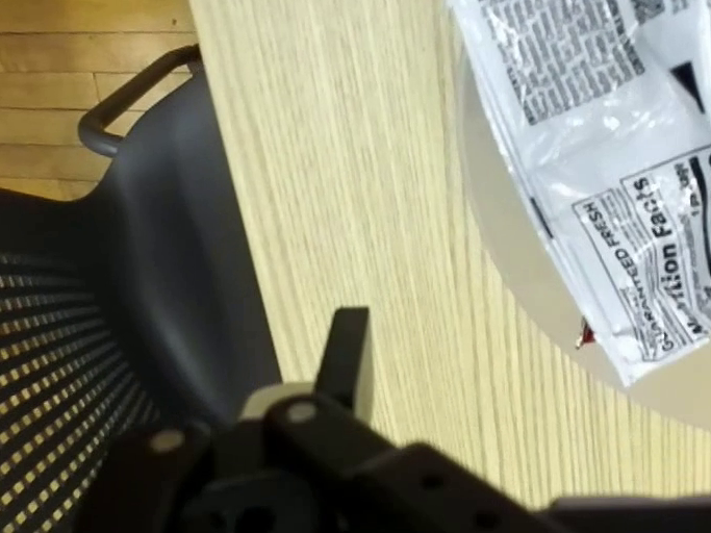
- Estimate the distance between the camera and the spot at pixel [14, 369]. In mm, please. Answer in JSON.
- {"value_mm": 581}
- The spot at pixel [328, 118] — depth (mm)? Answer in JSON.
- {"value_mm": 316}
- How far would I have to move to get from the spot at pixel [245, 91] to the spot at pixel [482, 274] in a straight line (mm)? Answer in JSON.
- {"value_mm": 127}
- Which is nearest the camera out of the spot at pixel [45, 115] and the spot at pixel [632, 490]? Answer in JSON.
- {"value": "spot at pixel [632, 490]"}
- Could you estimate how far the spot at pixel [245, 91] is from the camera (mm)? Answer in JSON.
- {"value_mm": 322}
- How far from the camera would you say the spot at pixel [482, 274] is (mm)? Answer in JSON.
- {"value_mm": 326}
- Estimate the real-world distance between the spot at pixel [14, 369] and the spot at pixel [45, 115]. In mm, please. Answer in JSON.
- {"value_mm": 782}
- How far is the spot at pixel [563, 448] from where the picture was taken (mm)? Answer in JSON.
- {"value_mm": 351}
